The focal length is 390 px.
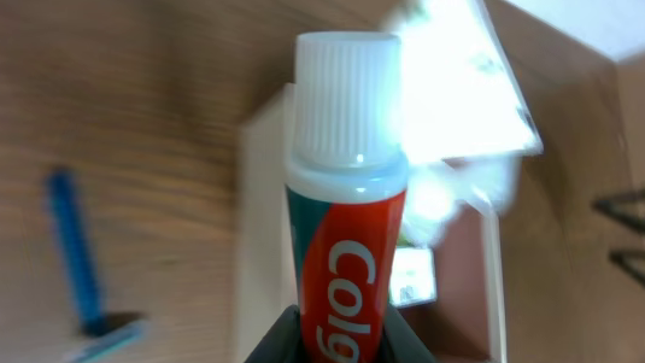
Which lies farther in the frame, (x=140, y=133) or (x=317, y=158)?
(x=140, y=133)

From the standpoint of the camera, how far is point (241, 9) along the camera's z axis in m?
0.336

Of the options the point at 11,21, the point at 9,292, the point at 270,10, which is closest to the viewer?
the point at 9,292

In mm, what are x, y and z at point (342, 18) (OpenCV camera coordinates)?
(21, -163, 394)

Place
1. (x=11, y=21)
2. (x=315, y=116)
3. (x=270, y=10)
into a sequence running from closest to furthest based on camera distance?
(x=315, y=116) → (x=11, y=21) → (x=270, y=10)

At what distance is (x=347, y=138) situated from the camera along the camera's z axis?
5.9 centimetres

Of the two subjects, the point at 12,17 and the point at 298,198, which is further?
the point at 12,17

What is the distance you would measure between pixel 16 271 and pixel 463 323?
323 millimetres

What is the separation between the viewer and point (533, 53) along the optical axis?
0.589 m

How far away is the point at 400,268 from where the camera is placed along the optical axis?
0.336 meters

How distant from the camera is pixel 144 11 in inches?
11.51

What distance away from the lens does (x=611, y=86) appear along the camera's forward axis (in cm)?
72.9

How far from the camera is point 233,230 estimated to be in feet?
0.986

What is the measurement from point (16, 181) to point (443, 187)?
25.4cm

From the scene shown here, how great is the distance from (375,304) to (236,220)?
247mm

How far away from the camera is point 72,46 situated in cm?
26.4

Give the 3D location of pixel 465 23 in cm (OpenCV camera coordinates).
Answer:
(5.7, -6.3, 15.5)

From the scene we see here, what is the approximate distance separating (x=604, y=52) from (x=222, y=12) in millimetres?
729

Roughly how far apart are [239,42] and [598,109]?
26.05 inches

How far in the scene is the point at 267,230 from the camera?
0.835ft

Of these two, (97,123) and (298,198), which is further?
(97,123)

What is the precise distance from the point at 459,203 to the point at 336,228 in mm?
186

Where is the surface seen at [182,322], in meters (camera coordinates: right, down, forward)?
(-0.097, 0.098, 0.271)
